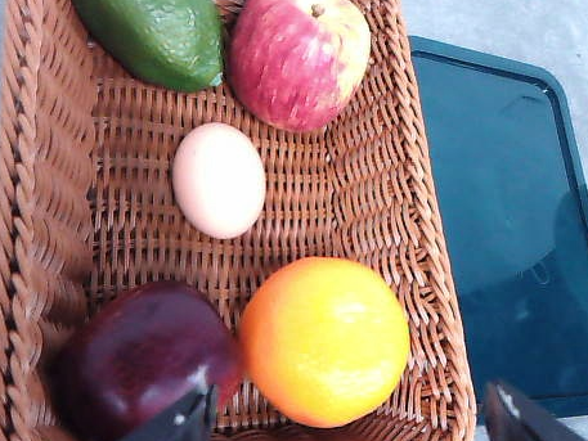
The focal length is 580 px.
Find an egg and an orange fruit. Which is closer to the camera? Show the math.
Egg: at (218, 176), depth ≈ 27.0 cm
Orange fruit: at (323, 328), depth ≈ 24.4 cm
Compare the depths: 24.4 < 27.0
Answer: orange fruit
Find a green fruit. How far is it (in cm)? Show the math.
Position in the image: (138, 0)
Edges: (84, 21), (220, 21)
Size in pixels = 220 - 84 = 136 px
Actual size ≈ 6.5 cm
Depth = focal length * actual size / size in pixels = 580 * 6.5 / 136 = 27.7 cm
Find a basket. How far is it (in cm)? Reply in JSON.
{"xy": [89, 223], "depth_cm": 27.2}
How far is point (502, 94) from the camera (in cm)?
45.3
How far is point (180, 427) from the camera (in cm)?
10.5
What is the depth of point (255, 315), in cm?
25.3
